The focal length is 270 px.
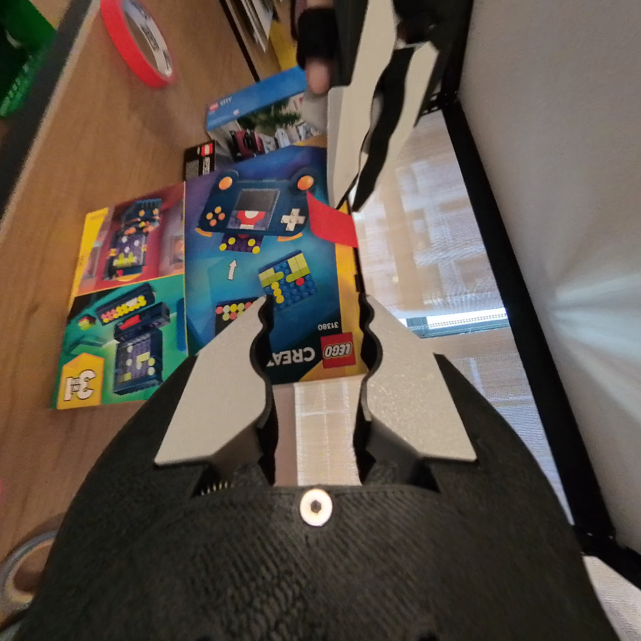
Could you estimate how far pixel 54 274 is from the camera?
237 mm

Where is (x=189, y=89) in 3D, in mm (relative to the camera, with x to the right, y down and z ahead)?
(-233, -410, 478)

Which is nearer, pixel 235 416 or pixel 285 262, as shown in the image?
pixel 235 416

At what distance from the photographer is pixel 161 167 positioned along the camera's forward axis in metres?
0.385

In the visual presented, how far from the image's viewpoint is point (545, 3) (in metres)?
0.431

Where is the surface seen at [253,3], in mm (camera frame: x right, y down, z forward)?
(-180, -848, 719)

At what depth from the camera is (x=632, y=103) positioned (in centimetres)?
32.0

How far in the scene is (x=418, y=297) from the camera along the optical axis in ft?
2.357

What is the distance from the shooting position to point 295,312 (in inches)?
6.90

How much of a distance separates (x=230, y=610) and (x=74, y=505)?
0.040m

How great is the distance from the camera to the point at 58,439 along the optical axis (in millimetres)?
221

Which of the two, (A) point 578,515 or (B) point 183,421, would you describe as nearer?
(B) point 183,421

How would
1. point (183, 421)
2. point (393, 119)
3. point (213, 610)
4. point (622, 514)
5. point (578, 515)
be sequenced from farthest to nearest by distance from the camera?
1. point (578, 515)
2. point (622, 514)
3. point (393, 119)
4. point (183, 421)
5. point (213, 610)

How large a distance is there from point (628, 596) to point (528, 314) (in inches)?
19.74

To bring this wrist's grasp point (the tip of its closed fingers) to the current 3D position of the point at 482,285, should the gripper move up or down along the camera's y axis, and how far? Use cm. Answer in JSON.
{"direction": "up", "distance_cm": 7.4}

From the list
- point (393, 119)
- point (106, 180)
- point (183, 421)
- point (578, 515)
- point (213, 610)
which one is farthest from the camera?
point (578, 515)

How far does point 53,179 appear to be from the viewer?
9.76 inches

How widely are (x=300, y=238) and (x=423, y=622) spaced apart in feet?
0.602

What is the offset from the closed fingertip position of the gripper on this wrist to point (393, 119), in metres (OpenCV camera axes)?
(0.049, -0.118, 0.023)

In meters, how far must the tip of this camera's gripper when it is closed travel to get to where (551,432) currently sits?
0.654

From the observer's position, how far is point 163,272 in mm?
217

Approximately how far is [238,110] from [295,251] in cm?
47.5

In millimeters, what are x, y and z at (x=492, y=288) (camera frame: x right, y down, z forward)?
(427, -78, 666)

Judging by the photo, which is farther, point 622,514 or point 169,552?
point 622,514

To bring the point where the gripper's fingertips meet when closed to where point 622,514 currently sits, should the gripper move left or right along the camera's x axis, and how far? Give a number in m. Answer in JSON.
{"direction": "right", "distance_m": 0.504}

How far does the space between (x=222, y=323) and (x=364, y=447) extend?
143 millimetres

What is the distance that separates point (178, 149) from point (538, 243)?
0.698m
